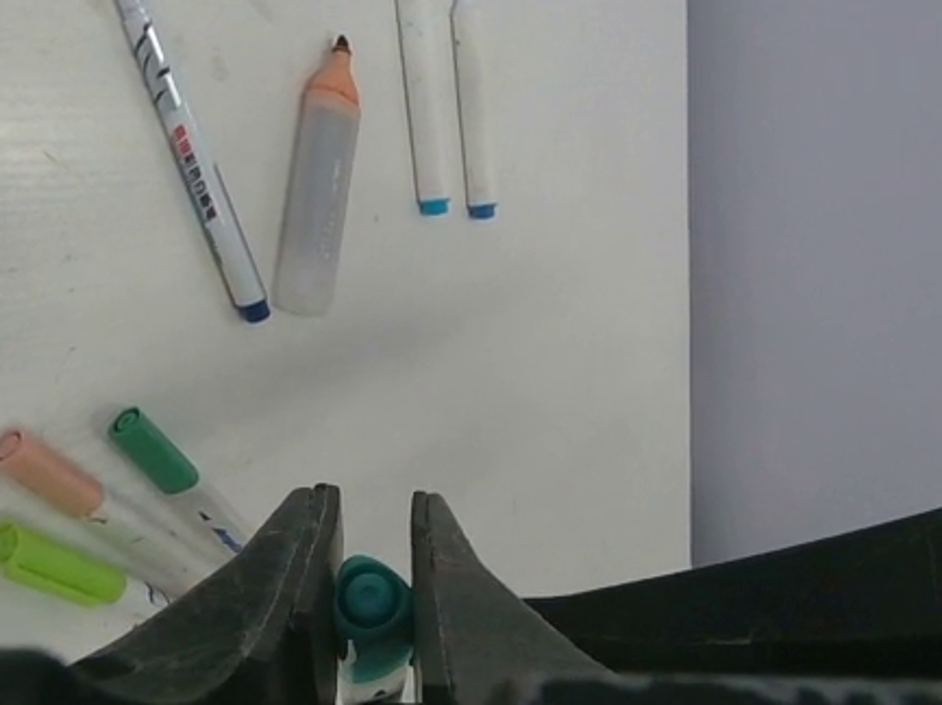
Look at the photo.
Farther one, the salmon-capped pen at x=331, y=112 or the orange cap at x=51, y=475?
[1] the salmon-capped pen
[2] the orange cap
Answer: 1
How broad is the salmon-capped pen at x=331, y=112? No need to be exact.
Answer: 20 millimetres
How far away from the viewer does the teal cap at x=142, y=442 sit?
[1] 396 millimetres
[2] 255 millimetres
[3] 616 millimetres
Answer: 2
